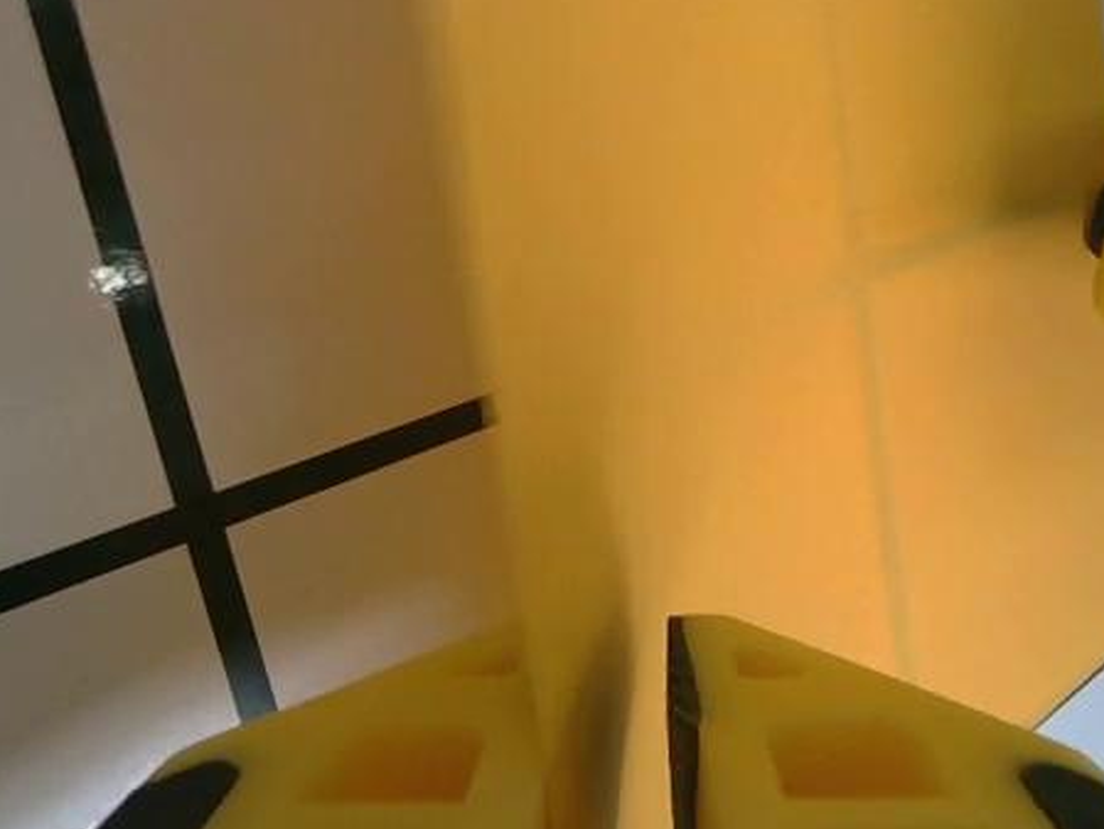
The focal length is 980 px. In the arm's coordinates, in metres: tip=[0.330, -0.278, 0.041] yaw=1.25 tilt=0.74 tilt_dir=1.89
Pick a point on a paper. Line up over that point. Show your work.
Paper: at (817, 77)
Where the gripper would land: (477, 574)
Gap right in the image ~ 0.055 m
Gap up in the image ~ 0.066 m
Image right, in the arm's axes = (cos(yaw), sin(yaw)) = (cos(1.25), sin(1.25)) = (0.315, 0.949)
Image up, in the arm's axes = (-sin(yaw), cos(yaw)) = (-0.949, 0.315)
Move = gap right * image right + gap up * image up = 0.055 * (0.315, 0.949) + 0.066 * (-0.949, 0.315) = (-0.045, 0.073) m
Target = tip + move = (0.330, -0.278) + (-0.045, 0.073) = (0.285, -0.205) m
Length of the move = sqrt((-0.045)**2 + 0.073**2) = 0.086 m
Lined up already (within 0.02 m)? 0.086 >= 0.02, so no
